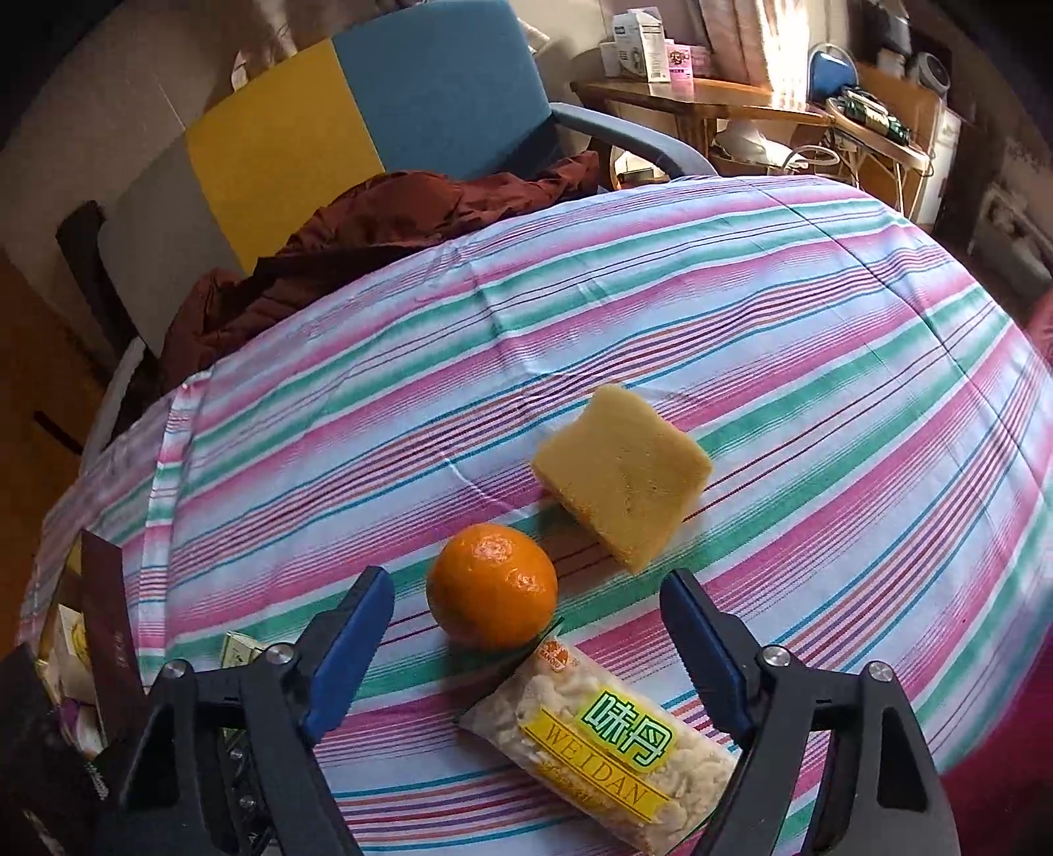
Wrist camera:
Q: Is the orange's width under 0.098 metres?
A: yes
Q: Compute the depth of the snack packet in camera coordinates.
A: approx. 0.116 metres
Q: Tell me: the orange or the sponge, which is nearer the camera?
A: the orange
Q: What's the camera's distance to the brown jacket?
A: approx. 0.393 metres
